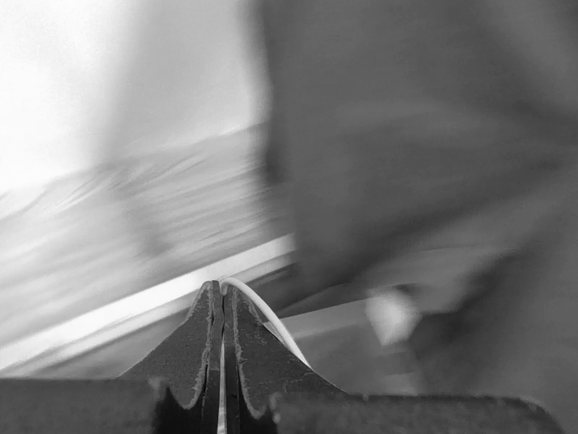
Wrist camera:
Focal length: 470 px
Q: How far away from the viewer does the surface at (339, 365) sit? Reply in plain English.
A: The surface at (339, 365) appears at a camera distance of 26.4 cm.
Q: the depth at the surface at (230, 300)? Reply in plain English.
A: The surface at (230, 300) has a depth from the camera of 12.2 cm.
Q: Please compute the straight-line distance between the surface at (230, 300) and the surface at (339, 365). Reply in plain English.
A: The 3D distance between the surface at (230, 300) and the surface at (339, 365) comes to 16.0 cm.
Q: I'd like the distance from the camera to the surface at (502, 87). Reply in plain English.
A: From where the picture was taken, the surface at (502, 87) is about 21.0 cm away.
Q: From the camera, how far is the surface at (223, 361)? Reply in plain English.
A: The surface at (223, 361) lies at roughly 8.7 cm from the camera.
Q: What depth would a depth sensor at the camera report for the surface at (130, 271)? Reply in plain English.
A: The picture puts the surface at (130, 271) at a depth of 33.4 cm.
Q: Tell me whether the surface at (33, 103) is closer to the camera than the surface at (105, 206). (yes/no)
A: Yes.
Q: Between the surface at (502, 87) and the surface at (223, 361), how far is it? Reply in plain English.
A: The straight-line distance between the surface at (223, 361) and the surface at (502, 87) is 17.8 cm.
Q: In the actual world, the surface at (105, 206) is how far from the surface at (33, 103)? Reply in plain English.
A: Straight-line distance, the surface at (105, 206) to the surface at (33, 103): 9.7 cm.
